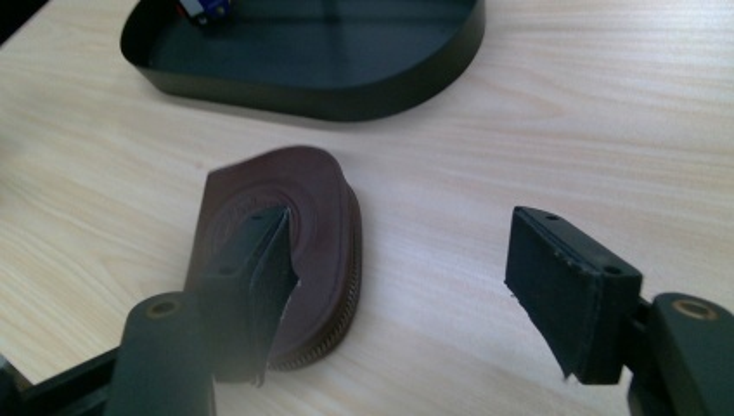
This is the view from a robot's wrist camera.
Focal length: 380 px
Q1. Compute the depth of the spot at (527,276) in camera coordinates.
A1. The camera is 9 cm from the spot at (527,276).

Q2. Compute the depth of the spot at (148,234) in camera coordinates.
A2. The camera is 24 cm from the spot at (148,234).

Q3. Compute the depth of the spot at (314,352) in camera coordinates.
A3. The camera is 15 cm from the spot at (314,352).

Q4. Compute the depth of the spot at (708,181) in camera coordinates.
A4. The camera is 16 cm from the spot at (708,181).

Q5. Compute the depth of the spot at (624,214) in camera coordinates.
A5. The camera is 16 cm from the spot at (624,214).

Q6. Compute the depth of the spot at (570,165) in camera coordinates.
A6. The camera is 18 cm from the spot at (570,165).

